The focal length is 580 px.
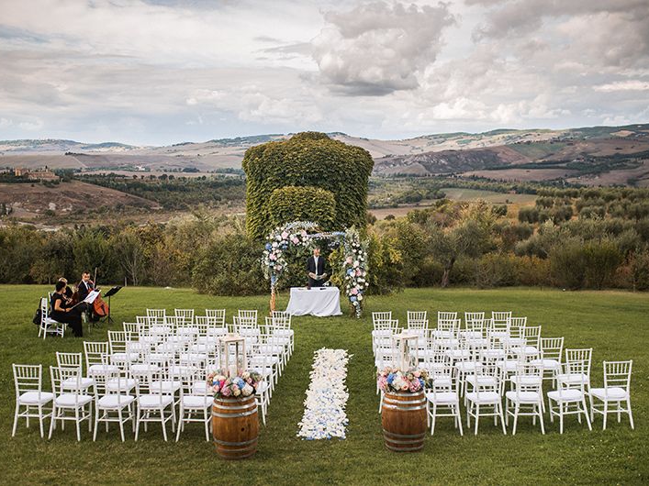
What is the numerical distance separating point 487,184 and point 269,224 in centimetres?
5587

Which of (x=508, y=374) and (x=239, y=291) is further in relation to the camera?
(x=239, y=291)

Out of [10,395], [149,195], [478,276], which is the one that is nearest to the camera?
[10,395]

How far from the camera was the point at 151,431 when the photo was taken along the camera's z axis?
969cm

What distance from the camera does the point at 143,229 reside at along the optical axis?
135 ft

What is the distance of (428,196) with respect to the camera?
73456 mm

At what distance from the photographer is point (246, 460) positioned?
8.34m

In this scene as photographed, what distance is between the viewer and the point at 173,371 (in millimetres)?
10320

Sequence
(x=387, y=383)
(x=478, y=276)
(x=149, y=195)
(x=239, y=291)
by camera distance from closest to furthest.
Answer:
(x=387, y=383) → (x=239, y=291) → (x=478, y=276) → (x=149, y=195)

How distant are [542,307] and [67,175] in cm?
5988

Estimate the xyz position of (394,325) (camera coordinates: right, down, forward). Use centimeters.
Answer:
(226, 270, 1891)

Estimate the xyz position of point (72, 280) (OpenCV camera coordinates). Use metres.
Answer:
(-15.42, 2.28, 35.36)

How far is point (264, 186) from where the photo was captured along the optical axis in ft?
93.4

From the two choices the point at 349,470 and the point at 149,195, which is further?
the point at 149,195

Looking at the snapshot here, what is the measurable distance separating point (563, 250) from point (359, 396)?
24877 mm

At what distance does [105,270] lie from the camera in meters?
35.5

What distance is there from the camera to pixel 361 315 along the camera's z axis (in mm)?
20428

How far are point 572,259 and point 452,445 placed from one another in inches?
1025

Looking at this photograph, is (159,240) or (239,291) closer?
(239,291)

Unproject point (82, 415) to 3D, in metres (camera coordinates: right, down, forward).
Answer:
(-4.26, 3.04, 10.15)

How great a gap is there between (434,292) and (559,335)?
13255 mm

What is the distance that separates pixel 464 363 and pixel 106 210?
55.5m

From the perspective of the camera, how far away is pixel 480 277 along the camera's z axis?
1380 inches
